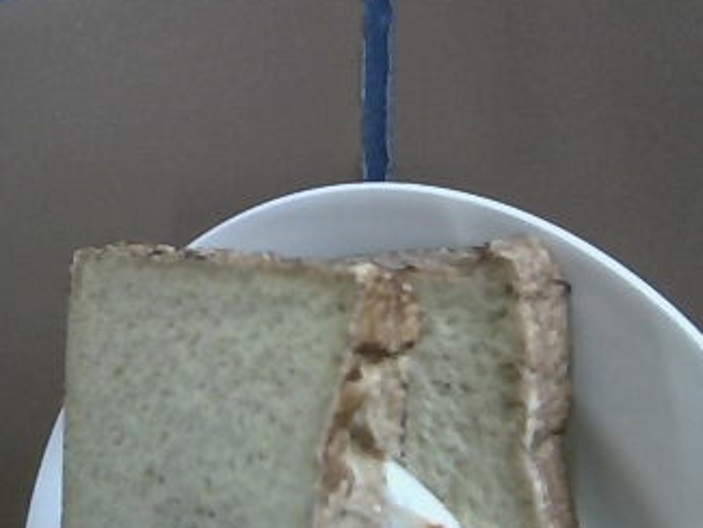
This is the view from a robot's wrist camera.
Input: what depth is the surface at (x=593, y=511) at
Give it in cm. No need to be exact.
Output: It's about 21 centimetres away.
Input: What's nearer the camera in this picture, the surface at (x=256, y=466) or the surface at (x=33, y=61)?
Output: the surface at (x=256, y=466)
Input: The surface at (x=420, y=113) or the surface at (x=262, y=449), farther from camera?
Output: The surface at (x=420, y=113) is the farther one.
